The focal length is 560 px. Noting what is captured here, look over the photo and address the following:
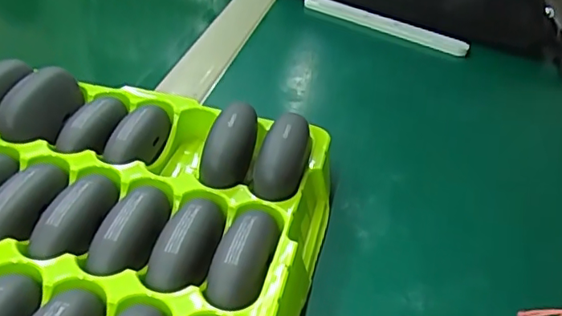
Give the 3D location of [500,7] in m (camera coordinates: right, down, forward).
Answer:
(0.213, -0.146, 0.541)

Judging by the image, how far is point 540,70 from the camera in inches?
21.49

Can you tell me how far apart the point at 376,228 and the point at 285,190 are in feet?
0.218

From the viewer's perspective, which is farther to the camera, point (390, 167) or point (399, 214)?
point (390, 167)

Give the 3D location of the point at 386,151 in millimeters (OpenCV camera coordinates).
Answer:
(79, -5, 418)

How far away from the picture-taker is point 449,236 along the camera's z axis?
0.346m

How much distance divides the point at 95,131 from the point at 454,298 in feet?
0.751

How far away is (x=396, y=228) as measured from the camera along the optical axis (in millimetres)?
341

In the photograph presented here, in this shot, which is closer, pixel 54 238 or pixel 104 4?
pixel 54 238

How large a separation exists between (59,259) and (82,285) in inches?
0.67

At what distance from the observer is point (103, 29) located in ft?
2.954

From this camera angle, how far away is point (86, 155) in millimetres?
322

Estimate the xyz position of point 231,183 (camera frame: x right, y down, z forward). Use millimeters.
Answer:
(-28, 14, 315)

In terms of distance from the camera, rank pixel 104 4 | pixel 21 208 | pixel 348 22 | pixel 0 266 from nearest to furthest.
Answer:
pixel 0 266 < pixel 21 208 < pixel 348 22 < pixel 104 4

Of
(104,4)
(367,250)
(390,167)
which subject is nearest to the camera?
(367,250)

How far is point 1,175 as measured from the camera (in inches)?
12.27

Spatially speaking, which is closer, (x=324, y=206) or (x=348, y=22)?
(x=324, y=206)

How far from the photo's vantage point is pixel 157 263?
0.265 metres

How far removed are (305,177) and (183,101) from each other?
0.108m

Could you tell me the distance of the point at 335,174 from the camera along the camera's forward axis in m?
0.370

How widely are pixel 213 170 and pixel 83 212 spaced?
0.072 meters

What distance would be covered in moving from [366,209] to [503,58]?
11.50 inches

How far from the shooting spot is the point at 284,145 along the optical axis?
0.315 metres
